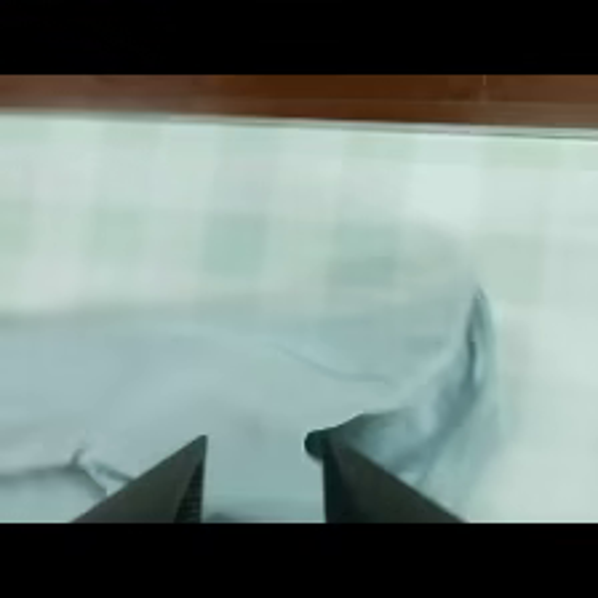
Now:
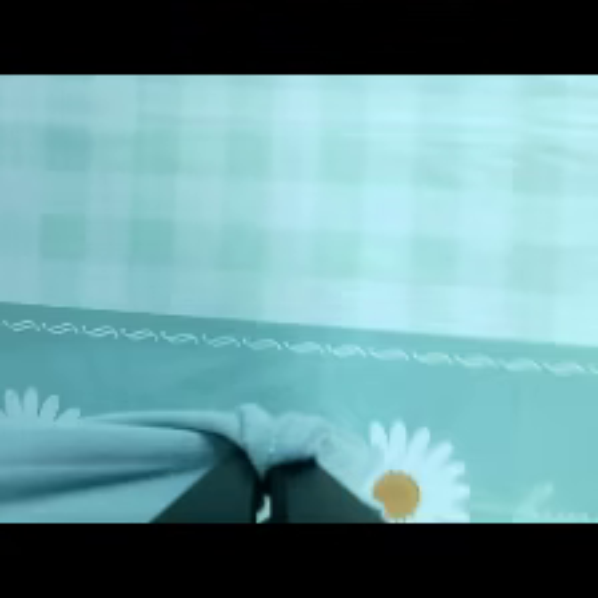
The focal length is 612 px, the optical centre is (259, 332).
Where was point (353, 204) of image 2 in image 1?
out of view
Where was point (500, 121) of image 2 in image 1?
out of view
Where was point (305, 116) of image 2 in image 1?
out of view
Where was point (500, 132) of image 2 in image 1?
out of view
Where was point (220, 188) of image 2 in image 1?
out of view
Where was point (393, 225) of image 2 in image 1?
out of view
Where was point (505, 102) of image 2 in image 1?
out of view
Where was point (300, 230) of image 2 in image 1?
out of view
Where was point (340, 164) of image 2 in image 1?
out of view
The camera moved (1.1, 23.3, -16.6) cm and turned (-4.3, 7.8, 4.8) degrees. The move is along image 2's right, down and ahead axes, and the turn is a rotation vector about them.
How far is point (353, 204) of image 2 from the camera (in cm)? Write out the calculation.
In image 1: out of view, so can't triangulate
Depth ≈ 41.5 cm
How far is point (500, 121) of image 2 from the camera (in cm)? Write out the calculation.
In image 1: out of view, so can't triangulate
Depth ≈ 41.2 cm
